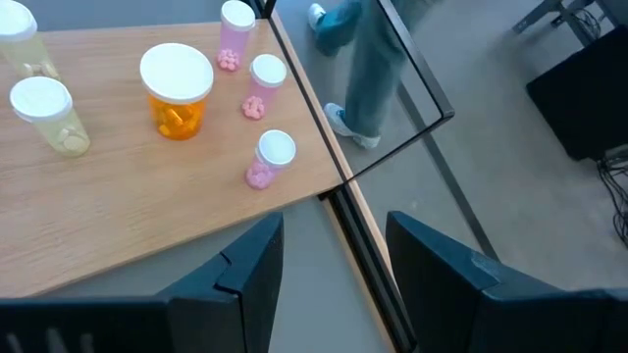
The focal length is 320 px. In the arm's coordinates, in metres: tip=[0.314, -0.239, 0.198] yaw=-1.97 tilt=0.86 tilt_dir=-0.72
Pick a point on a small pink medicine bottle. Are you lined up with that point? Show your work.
Small pink medicine bottle: pixel (276, 151)
Going straight down, the gripper lands at: (252, 284)
Error right in the picture ≈ -0.002 m
Error up in the picture ≈ 0.079 m
Picture right, in the arm's axes = (cos(yaw), sin(yaw)) = (cos(-1.97), sin(-1.97)) = (-0.389, -0.921)
Picture up, in the arm's axes = (-sin(yaw), cos(yaw)) = (0.921, -0.389)
Move = error right × picture right + error up × picture up = -0.002 × (-0.389, -0.921) + 0.079 × (0.921, -0.389) = (0.074, -0.029) m
New position = tip + move = (0.314, -0.239) + (0.074, -0.029) = (0.388, -0.268) m
Length of the move = √(0.074² + (-0.029)²) = 0.079 m
Lined up (within 0.02 m)? 0.079 ≥ 0.02, so no
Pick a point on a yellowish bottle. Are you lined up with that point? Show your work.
Yellowish bottle: pixel (40, 97)
Going straight down, the gripper lands at: (252, 284)
Error right in the picture ≈ -0.139 m
Error up in the picture ≈ 0.085 m
Picture right, in the arm's axes = (cos(yaw), sin(yaw)) = (cos(-1.97), sin(-1.97)) = (-0.389, -0.921)
Picture up, in the arm's axes = (-sin(yaw), cos(yaw)) = (0.921, -0.389)
Move = error right × picture right + error up × picture up = -0.139 × (-0.389, -0.921) + 0.085 × (0.921, -0.389) = (0.132, 0.095) m
New position = tip + move = (0.314, -0.239) + (0.132, 0.095) = (0.446, -0.144) m
Length of the move = √(0.132² + 0.095²) = 0.163 m
Lined up (within 0.02 m)? 0.163 ≥ 0.02, so no
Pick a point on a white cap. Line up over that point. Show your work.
White cap: pixel (175, 67)
Going straight down, the gripper lands at: (252, 284)
Error right in the picture ≈ -0.075 m
Error up in the picture ≈ 0.124 m
Picture right, in the arm's axes = (cos(yaw), sin(yaw)) = (cos(-1.97), sin(-1.97)) = (-0.389, -0.921)
Picture up, in the arm's axes = (-sin(yaw), cos(yaw)) = (0.921, -0.389)
Move = error right × picture right + error up × picture up = -0.075 × (-0.389, -0.921) + 0.124 × (0.921, -0.389) = (0.143, 0.021) m
New position = tip + move = (0.314, -0.239) + (0.143, 0.021) = (0.457, -0.218) m
Length of the move = √(0.143² + 0.021²) = 0.145 m
Already lined up (within 0.02 m)? 0.145 ≥ 0.02, so no
